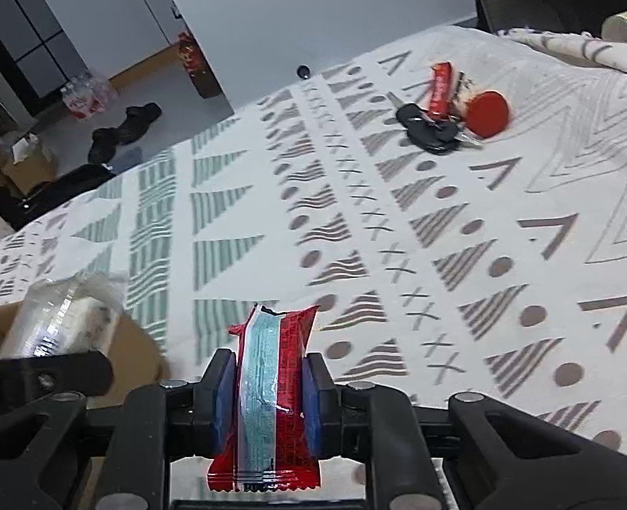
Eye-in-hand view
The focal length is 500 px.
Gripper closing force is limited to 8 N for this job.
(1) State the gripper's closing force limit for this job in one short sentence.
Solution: The closing force limit is 8 N.
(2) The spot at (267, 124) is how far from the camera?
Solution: 60.6 centimetres.
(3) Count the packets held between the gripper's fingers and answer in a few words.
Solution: Just one packet.
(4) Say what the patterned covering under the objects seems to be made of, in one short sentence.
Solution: It seems to be made of fabric.
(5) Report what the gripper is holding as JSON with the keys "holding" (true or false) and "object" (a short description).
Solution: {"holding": true, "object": "small red wrapped packet with a pale blue strip"}
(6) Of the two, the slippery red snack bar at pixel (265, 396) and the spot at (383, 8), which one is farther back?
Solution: The spot at (383, 8) is farther.
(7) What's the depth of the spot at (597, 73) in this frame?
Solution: The depth is 35.9 centimetres.
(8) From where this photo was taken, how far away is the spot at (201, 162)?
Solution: Around 60.8 centimetres.
